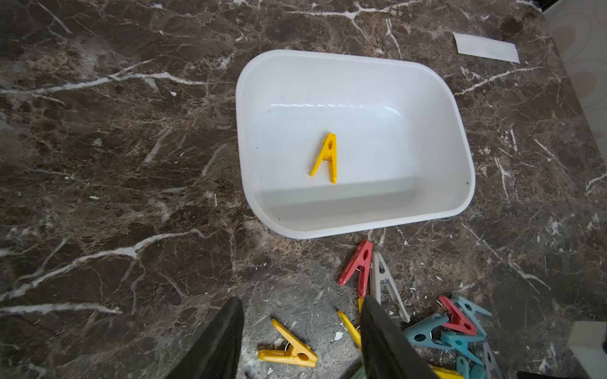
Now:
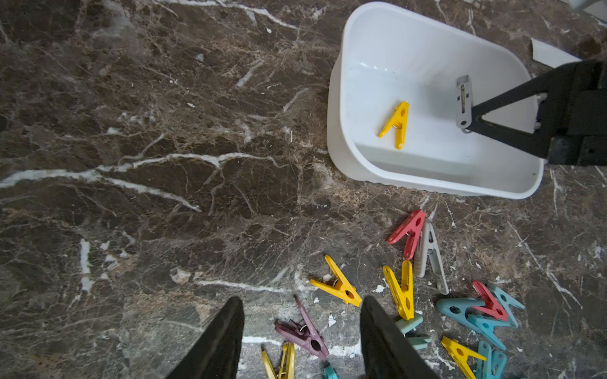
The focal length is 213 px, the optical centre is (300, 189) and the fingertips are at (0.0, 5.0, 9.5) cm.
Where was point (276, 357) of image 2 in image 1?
out of view
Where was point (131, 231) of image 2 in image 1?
[40, 361]
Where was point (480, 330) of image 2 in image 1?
[452, 348]
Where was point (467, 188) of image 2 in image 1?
[403, 220]
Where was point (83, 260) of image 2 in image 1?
out of view
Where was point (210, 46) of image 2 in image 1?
[108, 128]
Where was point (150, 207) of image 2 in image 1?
[60, 326]
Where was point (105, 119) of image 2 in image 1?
out of view
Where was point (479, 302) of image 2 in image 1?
[444, 319]
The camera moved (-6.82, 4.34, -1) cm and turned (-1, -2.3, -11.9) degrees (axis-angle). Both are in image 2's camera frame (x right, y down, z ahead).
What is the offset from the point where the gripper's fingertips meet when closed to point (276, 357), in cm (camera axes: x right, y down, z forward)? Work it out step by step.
Match in image 1: out of view, so can't triangulate
Estimated depth ≈ 19.9 cm
Right of the camera ≈ -2.3 cm
Down from the camera ≈ 14.8 cm
From the fingertips = (right, down, depth) - fingertips = (-2.3, 14.8, 19.9) - (0.0, 5.0, 9.5) = (-2.3, 9.8, 10.4) cm
Between the fingers? no
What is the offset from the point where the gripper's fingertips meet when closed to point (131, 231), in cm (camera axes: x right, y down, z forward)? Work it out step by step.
Match in image 1: (40, 361)
Lens distortion: small
Without the rotation = (40, 361) rotated by (1, 2.3, 11.9) degrees = (36, 294)
Disparity in x = 36 - 131 = -95 px
Pixels from centre = 36 - 300 = -264 px
Depth = (focal length * move right - pixels from centre * move ahead) / disparity = (213 * (-6.82) - (-264) * (-1)) / (-95) = (-1452.66 - 264) / (-95) = -1716.66 / (-95) = 18.1 cm
Right of the camera ≈ -14.4 cm
Down from the camera ≈ 3.4 cm
From the fingertips = (right, down, depth) - fingertips = (-14.4, 3.4, 18.1) - (0.0, 5.0, 9.5) = (-14.4, -1.6, 8.6) cm
Between the fingers? no
